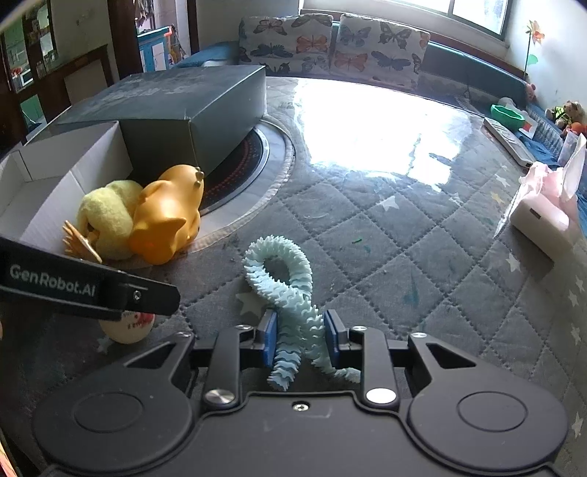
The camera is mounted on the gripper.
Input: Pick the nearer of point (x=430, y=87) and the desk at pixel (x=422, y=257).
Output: the desk at pixel (x=422, y=257)
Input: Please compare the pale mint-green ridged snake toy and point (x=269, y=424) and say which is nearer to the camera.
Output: point (x=269, y=424)
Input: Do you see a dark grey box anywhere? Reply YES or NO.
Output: YES
